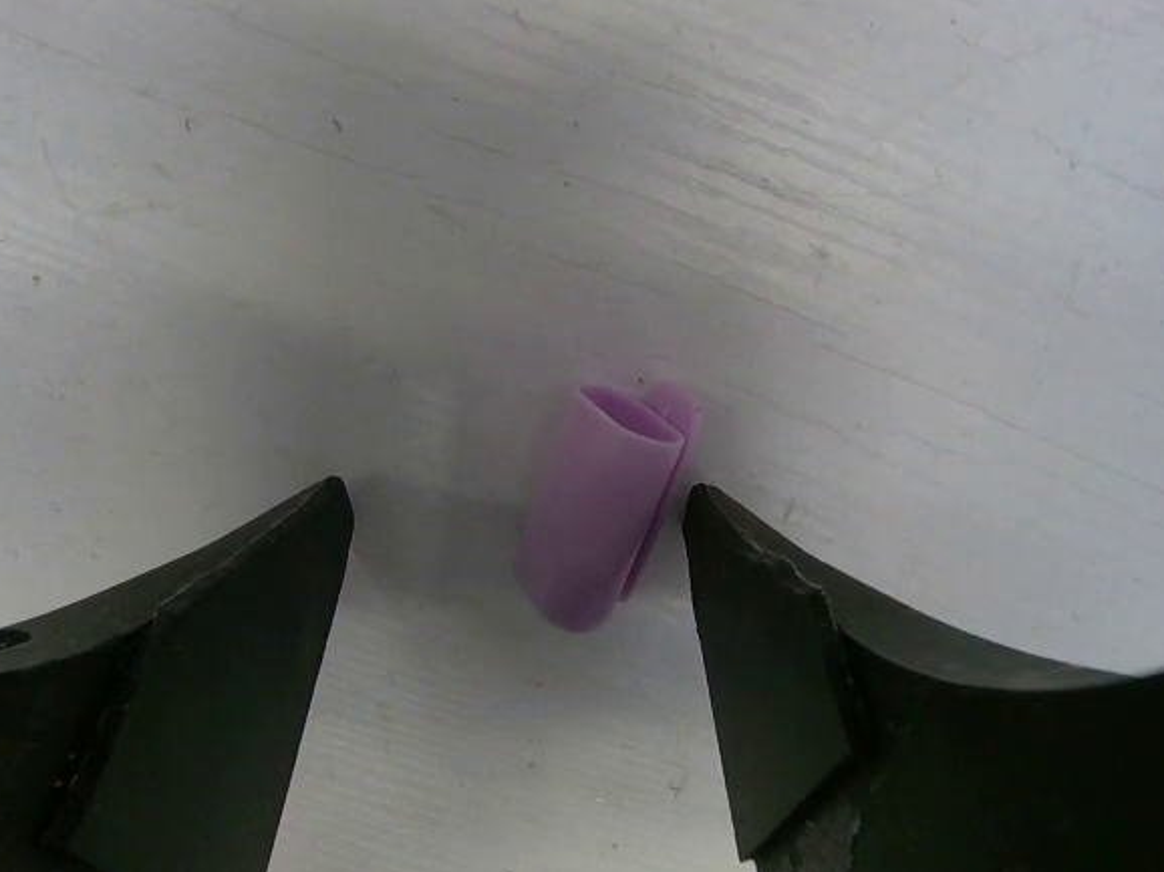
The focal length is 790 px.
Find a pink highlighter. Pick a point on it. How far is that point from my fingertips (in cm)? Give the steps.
Where the fingertips would meet: pixel (515, 500), depth ≈ 14.9 cm
Pink highlighter: pixel (591, 530), depth ≈ 14.2 cm
Forward = object depth − fingertip depth = 14.2 − 14.9 = -0.7 cm
Right of the fingertips ≈ 1.4 cm
Down from the fingertips ≈ 0.5 cm
Straight-line distance = √(forward² + right² + down²) = √((-0.7)² + 1.4² + 0.5²) = 1.6 cm
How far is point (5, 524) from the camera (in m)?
0.155
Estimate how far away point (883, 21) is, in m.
0.123
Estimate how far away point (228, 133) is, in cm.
13.1
